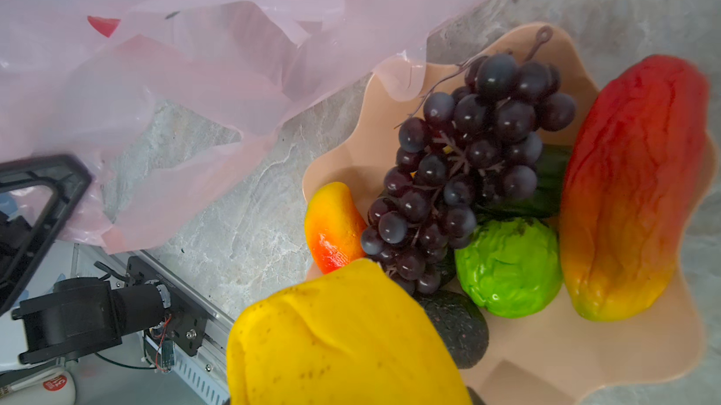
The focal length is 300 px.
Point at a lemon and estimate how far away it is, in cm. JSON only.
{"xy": [350, 383], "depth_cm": 6.4}
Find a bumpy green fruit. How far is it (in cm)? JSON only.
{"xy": [510, 269], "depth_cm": 17.7}
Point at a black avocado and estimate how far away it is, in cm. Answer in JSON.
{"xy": [460, 333], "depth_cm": 19.3}
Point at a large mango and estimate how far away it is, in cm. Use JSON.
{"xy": [628, 192], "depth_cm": 13.6}
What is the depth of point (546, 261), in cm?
17.2
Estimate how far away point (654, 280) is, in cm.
14.6
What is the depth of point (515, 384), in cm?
20.5
